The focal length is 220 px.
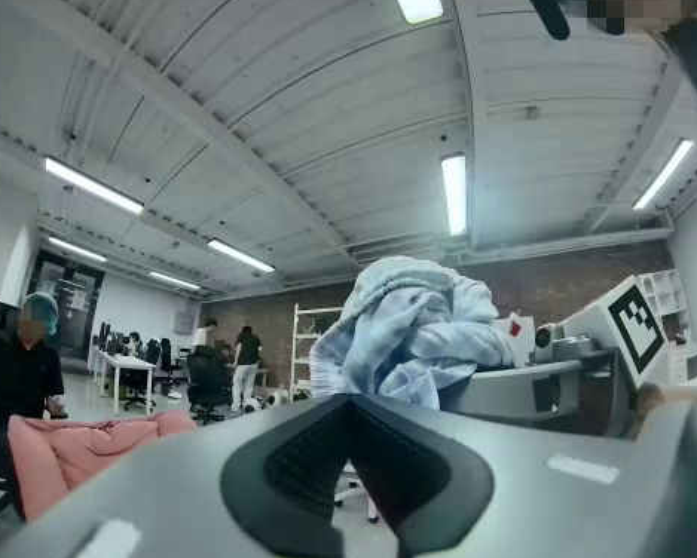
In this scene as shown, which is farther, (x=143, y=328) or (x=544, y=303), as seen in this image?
(x=143, y=328)

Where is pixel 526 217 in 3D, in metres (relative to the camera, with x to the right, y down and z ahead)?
(2.550, -0.908, 2.695)

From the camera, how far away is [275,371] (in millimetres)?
4319

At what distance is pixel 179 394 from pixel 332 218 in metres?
4.466

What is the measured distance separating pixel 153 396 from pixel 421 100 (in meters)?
5.742

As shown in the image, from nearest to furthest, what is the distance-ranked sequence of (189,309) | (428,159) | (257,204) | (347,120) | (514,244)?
1. (347,120)
2. (428,159)
3. (257,204)
4. (514,244)
5. (189,309)

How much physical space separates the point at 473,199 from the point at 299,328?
3.443 metres

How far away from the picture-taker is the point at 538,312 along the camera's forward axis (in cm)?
288.3

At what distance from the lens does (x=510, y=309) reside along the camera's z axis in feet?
10.079

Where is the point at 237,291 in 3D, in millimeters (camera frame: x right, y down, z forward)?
(-2823, 305, 5331)

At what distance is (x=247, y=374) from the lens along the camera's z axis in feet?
10.401

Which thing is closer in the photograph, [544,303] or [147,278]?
[544,303]

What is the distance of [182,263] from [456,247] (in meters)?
5.392

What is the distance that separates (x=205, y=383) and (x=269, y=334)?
205.7cm

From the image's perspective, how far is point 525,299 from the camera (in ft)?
9.924

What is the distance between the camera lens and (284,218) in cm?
300.7

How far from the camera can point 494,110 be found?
1.433 metres

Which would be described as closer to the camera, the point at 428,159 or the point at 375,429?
the point at 375,429

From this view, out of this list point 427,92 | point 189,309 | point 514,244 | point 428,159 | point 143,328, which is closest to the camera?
point 427,92

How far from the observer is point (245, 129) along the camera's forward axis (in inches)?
66.69

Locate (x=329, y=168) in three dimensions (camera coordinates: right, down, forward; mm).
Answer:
(-196, -1145, 2190)

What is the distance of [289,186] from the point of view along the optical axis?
7.811 ft

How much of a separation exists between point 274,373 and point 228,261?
2494 millimetres
